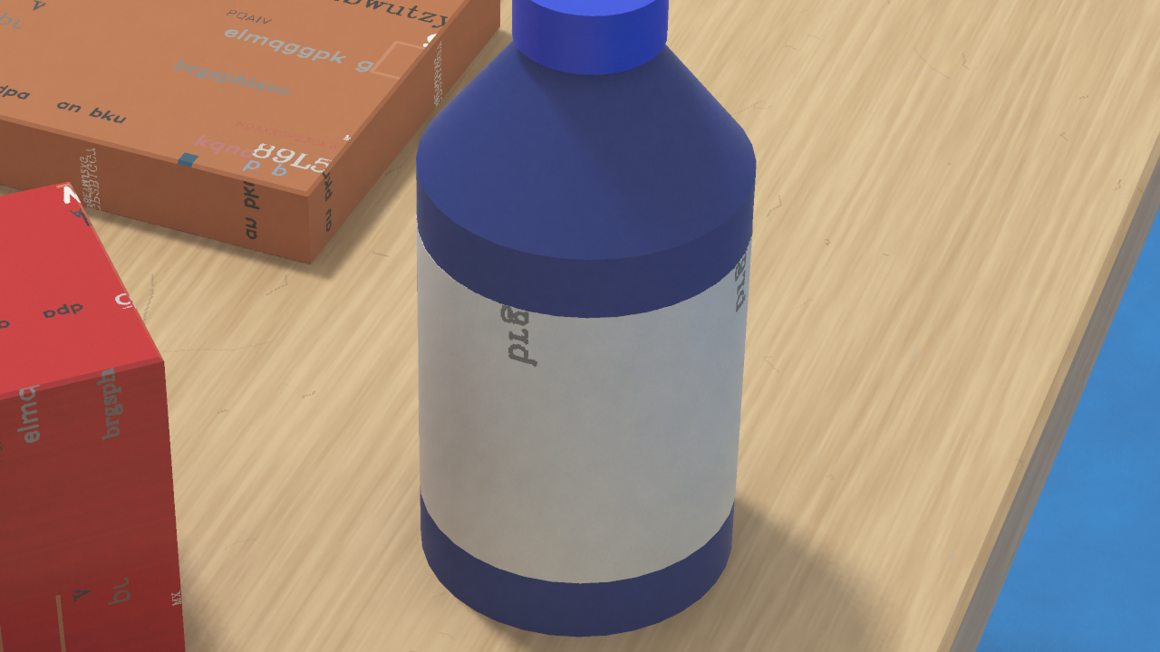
For the spot at (221, 48) and the bottle at (582, 325), how much farther from the camera is the first? 19 cm
Need depth of the spot at (145, 294) from the camera. 76 cm
Tell me if the spot at (16, 176) is farther away than the spot at (559, 129). Yes or no? yes
How far apart, point to point, are the spot at (348, 480) and the bottle at (582, 325)? 11 cm
Camera-to-spot at (348, 480) range? 71 cm
What's the 3D distance the spot at (957, 557) to the spot at (16, 176)? 26 cm
Quick one: depth of the spot at (957, 557)? 69 cm
